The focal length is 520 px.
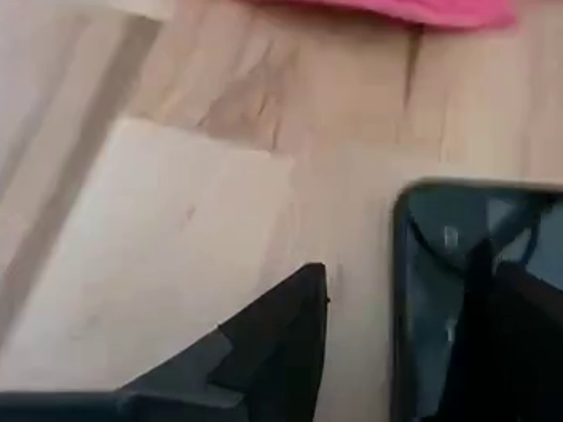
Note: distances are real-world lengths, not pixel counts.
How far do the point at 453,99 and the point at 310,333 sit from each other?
10.1 centimetres

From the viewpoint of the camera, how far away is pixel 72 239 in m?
0.143

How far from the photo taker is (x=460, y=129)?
0.494 ft

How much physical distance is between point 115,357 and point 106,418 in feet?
0.327

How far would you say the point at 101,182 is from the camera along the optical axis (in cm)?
14.9

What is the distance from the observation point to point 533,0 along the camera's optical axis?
166 mm

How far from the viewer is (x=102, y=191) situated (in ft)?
0.485

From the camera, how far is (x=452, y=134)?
15.0 cm

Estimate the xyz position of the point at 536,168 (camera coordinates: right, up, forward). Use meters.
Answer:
(0.076, 0.013, 0.145)

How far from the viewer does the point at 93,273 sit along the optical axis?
13.9 centimetres

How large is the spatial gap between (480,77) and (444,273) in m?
0.073

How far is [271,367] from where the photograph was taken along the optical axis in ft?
0.218

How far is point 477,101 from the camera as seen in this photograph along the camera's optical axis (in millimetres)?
154

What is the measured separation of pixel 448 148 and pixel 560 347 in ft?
0.286

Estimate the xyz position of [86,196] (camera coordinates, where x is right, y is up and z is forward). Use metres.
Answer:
(-0.051, 0.004, 0.148)

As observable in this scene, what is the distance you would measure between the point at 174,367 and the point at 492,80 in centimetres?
13.5

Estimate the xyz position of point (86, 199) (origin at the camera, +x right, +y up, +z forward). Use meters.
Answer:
(-0.051, 0.003, 0.147)
